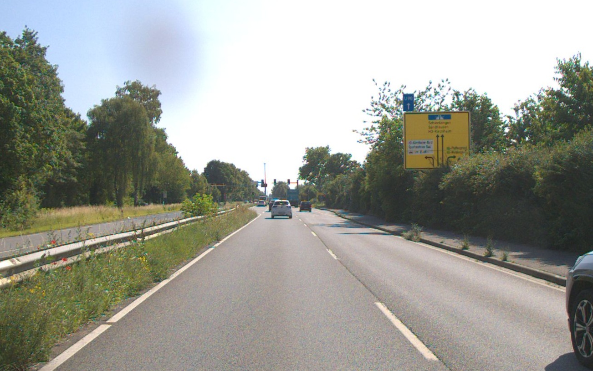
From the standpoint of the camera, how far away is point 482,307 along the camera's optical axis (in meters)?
10.7

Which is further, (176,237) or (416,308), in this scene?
(176,237)

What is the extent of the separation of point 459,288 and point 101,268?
20.3 feet

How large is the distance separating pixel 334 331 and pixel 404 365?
1911mm

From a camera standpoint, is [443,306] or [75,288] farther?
[443,306]

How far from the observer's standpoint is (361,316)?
9.78 metres

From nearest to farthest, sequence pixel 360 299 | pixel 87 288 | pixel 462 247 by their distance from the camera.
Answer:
1. pixel 87 288
2. pixel 360 299
3. pixel 462 247

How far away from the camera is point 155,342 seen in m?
7.81

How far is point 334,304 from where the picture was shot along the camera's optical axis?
10883 millimetres

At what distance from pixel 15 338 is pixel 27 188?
45179 mm

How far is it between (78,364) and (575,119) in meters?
24.1

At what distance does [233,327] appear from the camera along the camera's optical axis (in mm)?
8887

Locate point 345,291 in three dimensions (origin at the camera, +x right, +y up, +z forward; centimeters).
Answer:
(84, -170, 1245)

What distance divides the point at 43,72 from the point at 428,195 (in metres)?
27.0

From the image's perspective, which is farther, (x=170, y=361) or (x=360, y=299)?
(x=360, y=299)

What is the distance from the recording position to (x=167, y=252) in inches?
626

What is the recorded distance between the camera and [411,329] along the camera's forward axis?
348 inches

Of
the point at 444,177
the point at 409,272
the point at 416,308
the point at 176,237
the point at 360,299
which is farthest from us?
the point at 444,177

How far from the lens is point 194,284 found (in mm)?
13233

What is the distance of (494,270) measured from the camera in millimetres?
16624

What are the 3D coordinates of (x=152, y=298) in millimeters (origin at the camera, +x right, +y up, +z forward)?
(-2201, -1654, 11241)

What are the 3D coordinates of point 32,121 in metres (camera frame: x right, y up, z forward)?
(-16.09, 3.72, 44.77)

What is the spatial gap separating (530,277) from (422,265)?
309 centimetres
